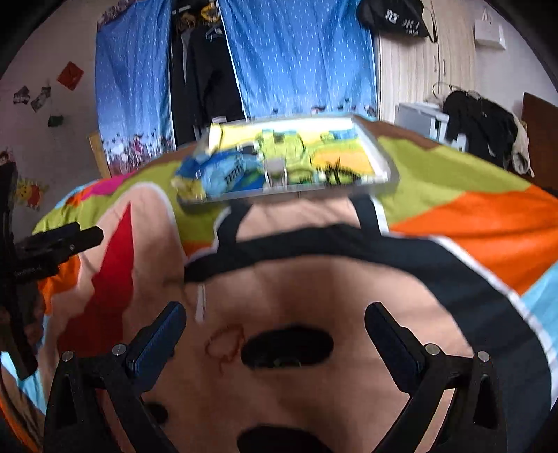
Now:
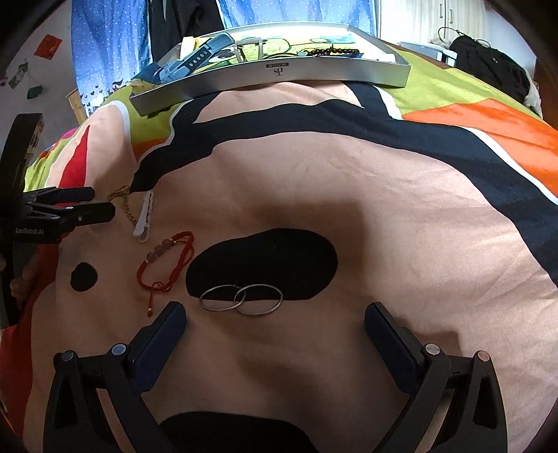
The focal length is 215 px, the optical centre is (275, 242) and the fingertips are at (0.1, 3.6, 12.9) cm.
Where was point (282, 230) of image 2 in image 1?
[300, 326]
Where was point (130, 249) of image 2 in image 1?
[194, 329]
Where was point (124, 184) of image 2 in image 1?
[176, 274]
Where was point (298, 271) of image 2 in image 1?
[309, 350]
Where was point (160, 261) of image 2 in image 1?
[220, 342]
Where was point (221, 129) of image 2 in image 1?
[257, 247]
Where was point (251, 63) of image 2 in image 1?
[278, 193]
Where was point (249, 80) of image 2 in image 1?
[275, 199]
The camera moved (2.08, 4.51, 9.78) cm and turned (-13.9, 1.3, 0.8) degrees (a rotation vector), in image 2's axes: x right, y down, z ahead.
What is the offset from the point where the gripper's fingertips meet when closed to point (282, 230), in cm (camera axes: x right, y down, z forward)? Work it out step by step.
Match in image 1: (300, 326)
Lens distortion: too large to triangulate
Estimated depth ≈ 14.5 cm
Right of the camera = (x - centre x) × depth / focal length = (282 - 275) × 14.5 / 215 = 0.5 cm
Down from the camera = (y - centre y) × depth / focal length = (230 - 242) × 14.5 / 215 = -0.8 cm
From the fingertips = (right, down, depth) - fingertips = (0.5, -0.8, 14.5) - (0.1, 3.6, 12.9) = (0.4, -4.4, 1.6) cm
If I closed now, would that point be between the fingertips? no
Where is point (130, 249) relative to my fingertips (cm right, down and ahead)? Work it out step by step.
Match in image 1: (194, 329)
Lens distortion: too large to triangulate
Estimated depth ≈ 16.1 cm
Right of the camera ≈ -13.0 cm
Down from the camera ≈ 0.6 cm
From the fingertips = (right, down, depth) - fingertips = (-13.0, 0.6, 16.1) - (0.1, 3.6, 12.9) = (-13.1, -3.0, 3.2) cm
If I closed now, would that point be between the fingertips? no
